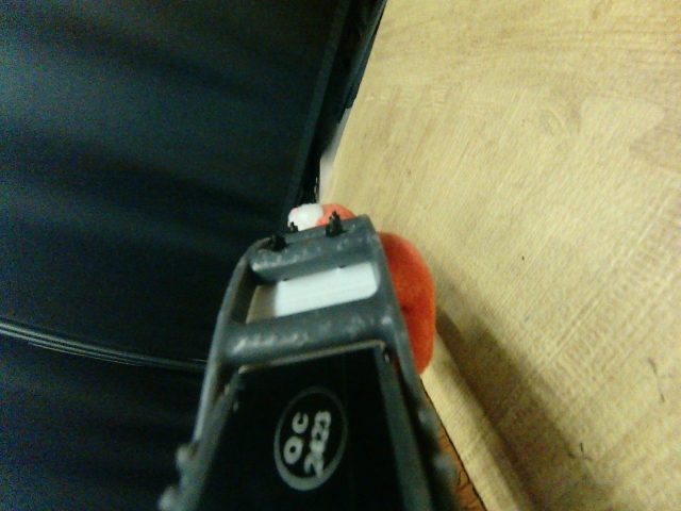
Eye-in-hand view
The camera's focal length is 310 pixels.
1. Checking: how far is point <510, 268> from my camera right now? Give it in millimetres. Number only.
170
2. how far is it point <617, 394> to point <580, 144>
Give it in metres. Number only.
0.108
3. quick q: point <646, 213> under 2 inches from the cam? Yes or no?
No
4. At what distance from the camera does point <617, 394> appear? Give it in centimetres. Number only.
11.4
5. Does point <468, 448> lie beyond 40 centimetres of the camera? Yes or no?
No
